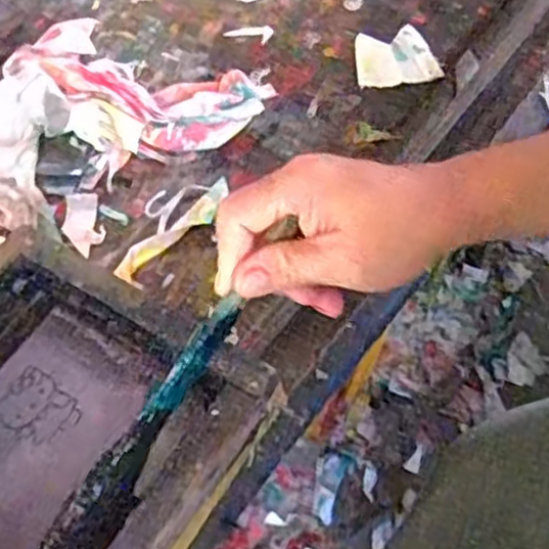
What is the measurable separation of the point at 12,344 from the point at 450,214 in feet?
1.147

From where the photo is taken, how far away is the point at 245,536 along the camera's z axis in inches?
56.82

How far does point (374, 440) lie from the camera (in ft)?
4.950

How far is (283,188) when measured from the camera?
0.390 meters

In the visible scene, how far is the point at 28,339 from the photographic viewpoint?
1.881 feet

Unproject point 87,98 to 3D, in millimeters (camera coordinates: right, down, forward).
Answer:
(-165, -156, 638)

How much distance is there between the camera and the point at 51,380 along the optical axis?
552mm

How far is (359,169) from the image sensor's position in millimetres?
398

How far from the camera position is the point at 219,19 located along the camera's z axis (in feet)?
2.389

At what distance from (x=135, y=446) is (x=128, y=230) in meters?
0.222

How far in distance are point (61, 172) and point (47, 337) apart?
14.5 centimetres

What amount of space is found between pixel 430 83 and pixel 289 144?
0.146 m

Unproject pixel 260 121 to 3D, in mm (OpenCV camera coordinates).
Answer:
(-13, -140, 659)

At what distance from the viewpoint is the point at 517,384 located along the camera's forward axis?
156.4 centimetres

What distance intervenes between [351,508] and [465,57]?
1.000 metres

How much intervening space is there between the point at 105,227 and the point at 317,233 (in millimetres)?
274

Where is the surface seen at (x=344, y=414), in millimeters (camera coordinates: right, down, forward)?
(134, 261, 1517)

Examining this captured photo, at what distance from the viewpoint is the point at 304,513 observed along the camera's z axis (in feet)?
4.859
